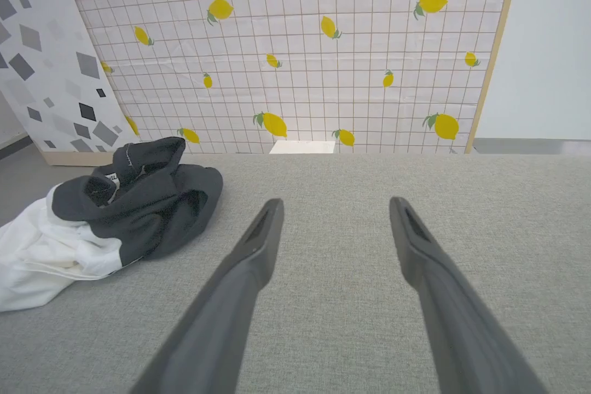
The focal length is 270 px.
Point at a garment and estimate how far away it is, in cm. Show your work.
Pixel: (113, 218)
Edge pixels: (72, 179), (111, 273)
Size in pixels = sqrt((111 - 72)**2 + (273 - 179)**2) = 102 px
Real size ~ 10.3 cm
Distance from the camera = focal length * real size / size in pixels = 270 * 10.3 / 102 = 27.3 cm
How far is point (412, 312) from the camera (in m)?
0.221
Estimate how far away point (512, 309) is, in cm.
21.9
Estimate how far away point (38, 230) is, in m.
0.260
